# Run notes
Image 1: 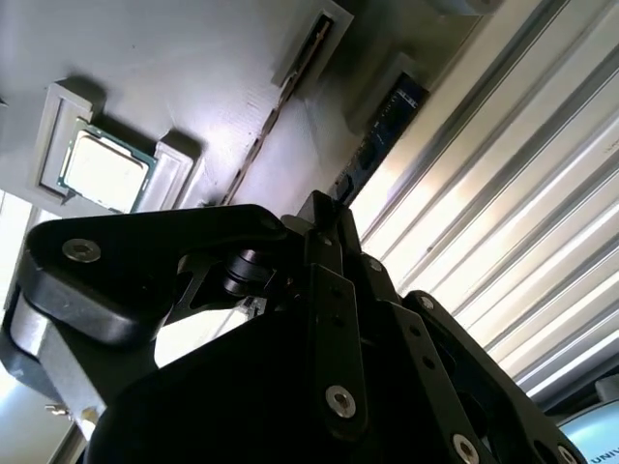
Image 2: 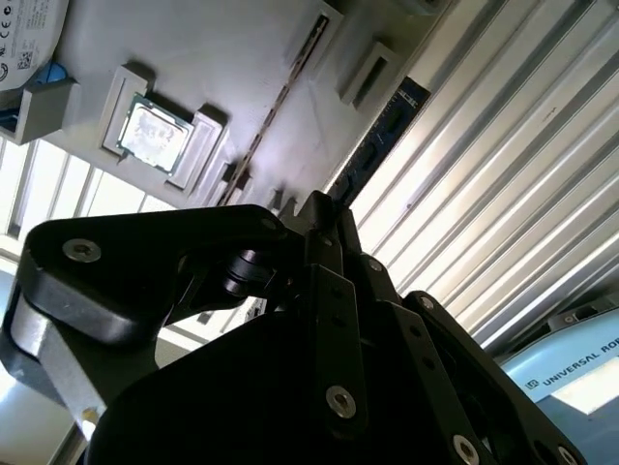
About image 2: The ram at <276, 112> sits 23.1 centimeters from the camera.
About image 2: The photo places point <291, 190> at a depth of 25.7 centimeters.
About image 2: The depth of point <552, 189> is 25.9 centimeters.
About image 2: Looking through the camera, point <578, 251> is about 28.3 centimeters away.
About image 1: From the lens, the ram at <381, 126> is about 13.9 centimeters away.
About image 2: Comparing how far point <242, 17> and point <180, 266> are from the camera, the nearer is point <180, 266>.
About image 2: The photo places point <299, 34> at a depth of 21.0 centimeters.
